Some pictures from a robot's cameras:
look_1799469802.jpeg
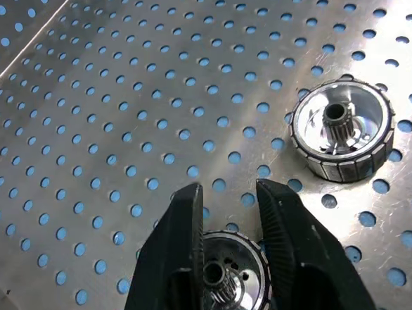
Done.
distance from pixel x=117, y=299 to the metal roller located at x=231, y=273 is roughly 2.4 inches
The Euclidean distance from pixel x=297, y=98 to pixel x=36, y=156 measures 6.5 inches.
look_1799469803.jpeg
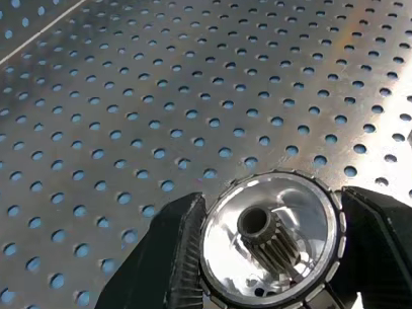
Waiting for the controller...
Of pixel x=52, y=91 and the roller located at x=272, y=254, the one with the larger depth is pixel x=52, y=91.
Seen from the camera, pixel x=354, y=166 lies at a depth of 8.1 inches.
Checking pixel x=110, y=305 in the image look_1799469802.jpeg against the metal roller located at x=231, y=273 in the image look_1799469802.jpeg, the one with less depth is the metal roller located at x=231, y=273 in the image look_1799469802.jpeg.
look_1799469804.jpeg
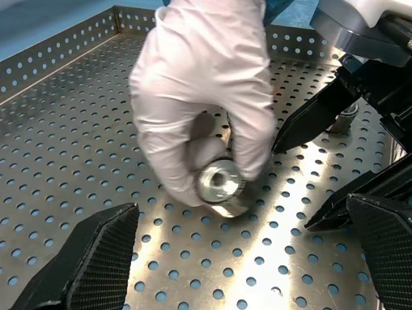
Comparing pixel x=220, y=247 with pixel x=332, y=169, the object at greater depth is pixel x=332, y=169.
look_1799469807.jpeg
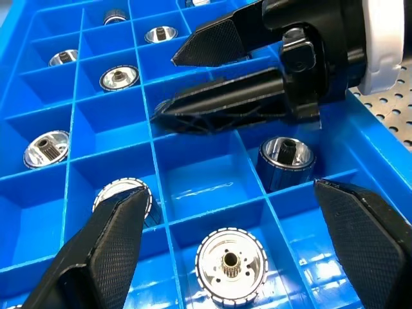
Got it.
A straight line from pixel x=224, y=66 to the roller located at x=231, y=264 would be 5.6 inches long.
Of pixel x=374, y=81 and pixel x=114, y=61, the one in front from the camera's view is pixel x=374, y=81.
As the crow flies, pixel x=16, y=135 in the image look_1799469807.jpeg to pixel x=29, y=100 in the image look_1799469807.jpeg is 1.7 inches.
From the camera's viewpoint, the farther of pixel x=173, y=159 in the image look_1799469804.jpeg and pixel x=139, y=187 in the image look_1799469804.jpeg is pixel x=139, y=187 in the image look_1799469804.jpeg.
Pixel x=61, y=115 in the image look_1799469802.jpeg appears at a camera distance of 7.3 inches.
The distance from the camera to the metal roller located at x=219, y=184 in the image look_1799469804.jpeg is 9.0 inches.
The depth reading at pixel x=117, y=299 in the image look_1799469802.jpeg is 5.1 inches.
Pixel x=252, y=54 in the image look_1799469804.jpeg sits 7.1 inches from the camera.
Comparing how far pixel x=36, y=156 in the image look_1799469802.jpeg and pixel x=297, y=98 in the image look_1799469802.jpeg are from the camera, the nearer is pixel x=297, y=98 in the image look_1799469802.jpeg.
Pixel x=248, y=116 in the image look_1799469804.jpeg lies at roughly 7.5 inches from the camera.
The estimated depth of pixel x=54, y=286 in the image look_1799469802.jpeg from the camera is 5.4 inches.
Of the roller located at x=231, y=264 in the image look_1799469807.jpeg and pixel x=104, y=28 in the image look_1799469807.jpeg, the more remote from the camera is pixel x=104, y=28 in the image look_1799469807.jpeg.
